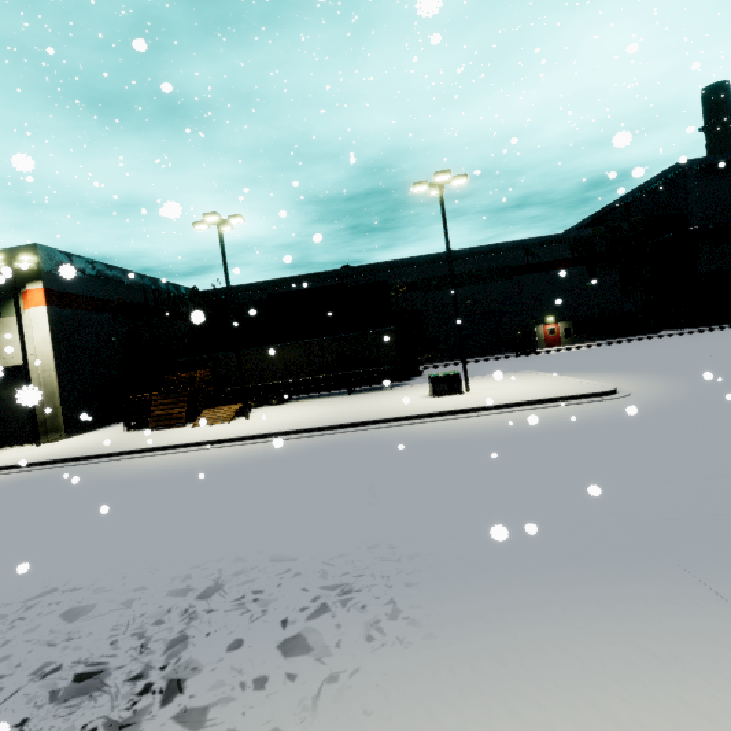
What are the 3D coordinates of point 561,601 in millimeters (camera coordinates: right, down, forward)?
(2105, 2559, 4975)

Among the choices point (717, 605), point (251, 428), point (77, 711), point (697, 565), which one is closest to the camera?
point (77, 711)

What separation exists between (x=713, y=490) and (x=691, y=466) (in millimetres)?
1221

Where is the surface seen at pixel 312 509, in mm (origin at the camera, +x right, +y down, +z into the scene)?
(-1084, 2841, 8663)

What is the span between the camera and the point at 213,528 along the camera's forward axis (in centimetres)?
827

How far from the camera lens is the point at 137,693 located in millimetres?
4211

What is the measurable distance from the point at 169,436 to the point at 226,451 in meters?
5.26

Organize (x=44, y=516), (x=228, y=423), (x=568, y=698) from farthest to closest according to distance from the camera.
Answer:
(x=228, y=423) → (x=44, y=516) → (x=568, y=698)

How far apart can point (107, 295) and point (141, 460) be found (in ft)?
60.0

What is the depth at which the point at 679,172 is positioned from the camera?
43370 millimetres

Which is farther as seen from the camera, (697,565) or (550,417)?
(550,417)

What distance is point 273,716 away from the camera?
3796 mm

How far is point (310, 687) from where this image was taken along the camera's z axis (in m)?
4.07

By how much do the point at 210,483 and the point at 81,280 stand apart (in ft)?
72.8

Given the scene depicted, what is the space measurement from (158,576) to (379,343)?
23559mm

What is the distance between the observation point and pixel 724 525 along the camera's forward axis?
6233 millimetres

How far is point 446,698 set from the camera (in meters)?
3.82

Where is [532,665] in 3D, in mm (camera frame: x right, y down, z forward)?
(1478, 2688, 4100)

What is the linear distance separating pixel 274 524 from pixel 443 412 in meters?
9.49

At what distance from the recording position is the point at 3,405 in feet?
78.4

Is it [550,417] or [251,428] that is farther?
[251,428]

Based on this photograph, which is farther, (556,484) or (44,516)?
(44,516)

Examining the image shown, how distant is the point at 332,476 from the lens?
1077 centimetres
